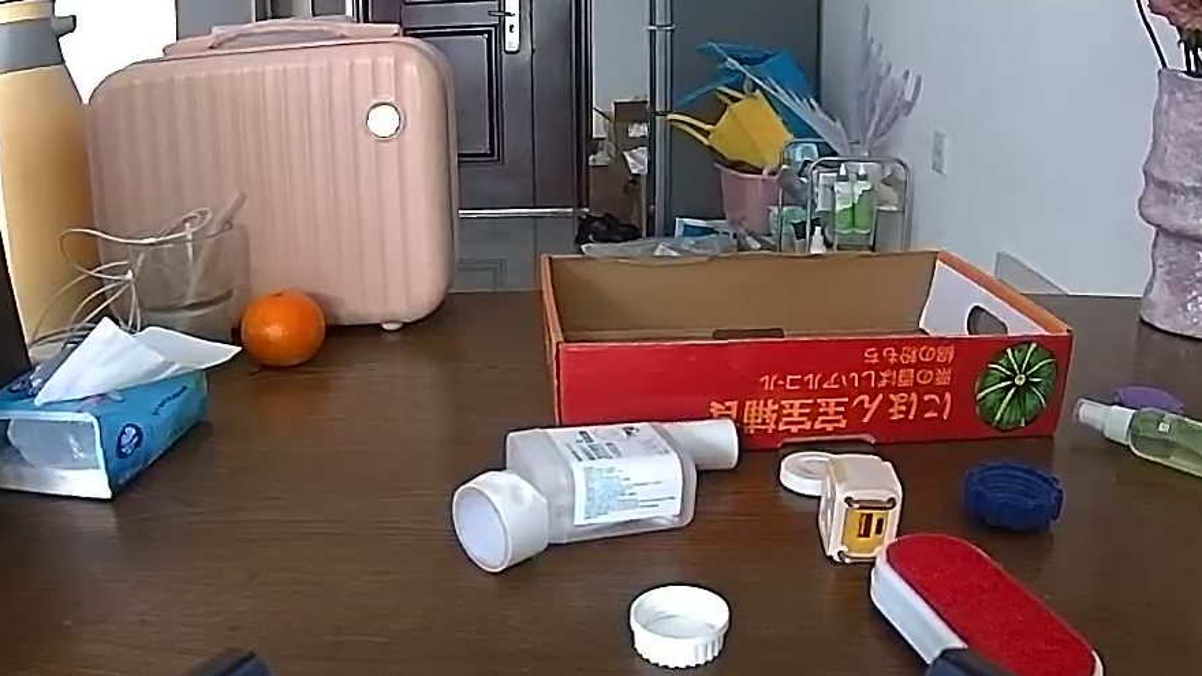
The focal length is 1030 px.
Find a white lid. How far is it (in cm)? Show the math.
Pixel: (679, 622)
Endpoints: (630, 626), (727, 626)
Size in pixels = 727 − 630 = 97 px
Actual size ≈ 4.1 cm
Distance = focal length × actual size / size in pixels = 1030 × 4.1 / 97 = 43.5 cm
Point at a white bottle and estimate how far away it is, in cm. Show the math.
Pixel: (566, 486)
Endpoints: (582, 426), (609, 536)
Size in pixels = √((609 − 582)² + (536 − 426)²) = 113 px
Actual size ≈ 5.9 cm
Distance = focal length × actual size / size in pixels = 1030 × 5.9 / 113 = 53.8 cm
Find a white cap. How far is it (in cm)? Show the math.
Pixel: (497, 511)
Endpoints: (481, 476), (523, 560)
Size in pixels = √((523 − 481)² + (560 − 476)²) = 94 px
Actual size ≈ 4.4 cm
Distance = focal length × actual size / size in pixels = 1030 × 4.4 / 94 = 48.2 cm
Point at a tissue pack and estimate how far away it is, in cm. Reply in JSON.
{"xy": [88, 443], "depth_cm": 53.7}
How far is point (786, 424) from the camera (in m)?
0.606
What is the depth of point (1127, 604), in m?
0.441
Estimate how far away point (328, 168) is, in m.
0.777
